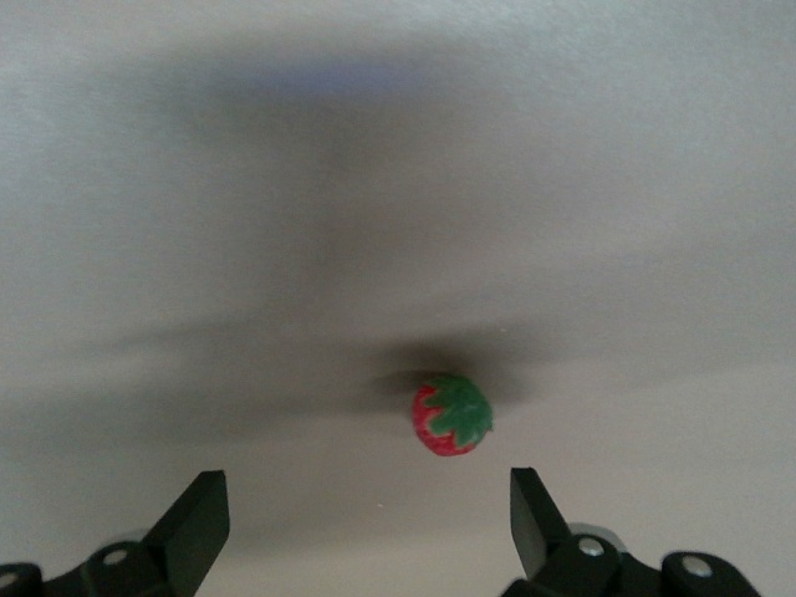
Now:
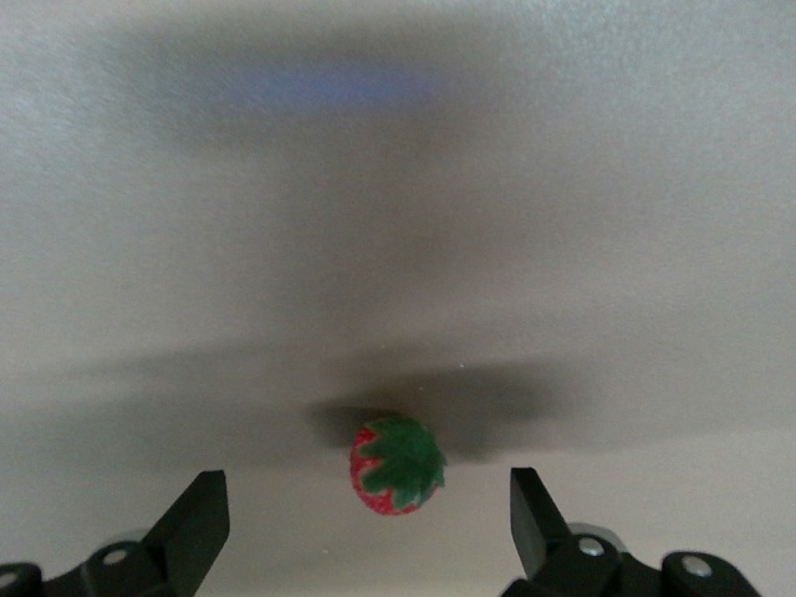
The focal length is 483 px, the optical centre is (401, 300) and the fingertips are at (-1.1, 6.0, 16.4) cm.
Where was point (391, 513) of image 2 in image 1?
[451, 452]
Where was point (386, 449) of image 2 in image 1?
[447, 400]
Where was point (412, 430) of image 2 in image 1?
[465, 384]
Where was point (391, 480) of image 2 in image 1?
[453, 424]
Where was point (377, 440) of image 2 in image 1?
[438, 393]
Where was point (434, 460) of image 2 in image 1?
[486, 407]
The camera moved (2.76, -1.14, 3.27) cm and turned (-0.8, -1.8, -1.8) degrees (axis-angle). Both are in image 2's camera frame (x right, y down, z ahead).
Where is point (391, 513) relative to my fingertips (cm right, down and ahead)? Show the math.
Match in image 1: (451, 452)
Lens distortion: small
Corrected for the turn = (451, 452) rotated by (0.8, 1.8, 1.8) degrees = (461, 447)
Parallax in x = 461 - 391 = 70 px
Pixels from centre = 461 - 401 = 60 px
Depth = (focal length * move right - pixels from centre * move ahead) / parallax = (483 * 2.76 - 60 * 3.27) / 70 = (1333.08 - 196.2) / 70 = 1136.88 / 70 = 16.2 cm
Right of the camera = (x - centre x) * depth / focal length = (391 - 401) * 16.2 / 483 = -0.3 cm
Down from the camera = (y - centre y) * depth / focal length = (513 - 300) * 16.2 / 483 = 7.1 cm
From the fingertips = (right, down, depth) - fingertips = (-0.3, 7.1, 16.2) - (-1.1, 6.0, 16.4) = (0.8, 1.1, -0.2) cm
Between the fingers? maybe
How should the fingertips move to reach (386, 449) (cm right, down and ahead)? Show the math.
Match in image 1: (447, 400)
Lens distortion: small
Corrected for the turn = (447, 400) rotated by (0.8, 1.8, 1.8) degrees = (459, 395)
Parallax in x = 459 - 386 = 73 px
Pixels from centre = 459 - 401 = 58 px
Depth = (focal length * move right - pixels from centre * move ahead) / parallax = (483 * 2.76 - 58 * 3.27) / 73 = (1333.08 - 189.66) / 73 = 1143.42 / 73 = 15.7 cm
Right of the camera = (x - centre x) * depth / focal length = (386 - 401) * 15.7 / 483 = -0.5 cm
Down from the camera = (y - centre y) * depth / focal length = (449 - 300) * 15.7 / 483 = 4.8 cm
From the fingertips = (right, down, depth) - fingertips = (-0.5, 4.8, 15.7) - (-1.1, 6.0, 16.4) = (0.6, -1.2, -0.7) cm
Between the fingers? maybe
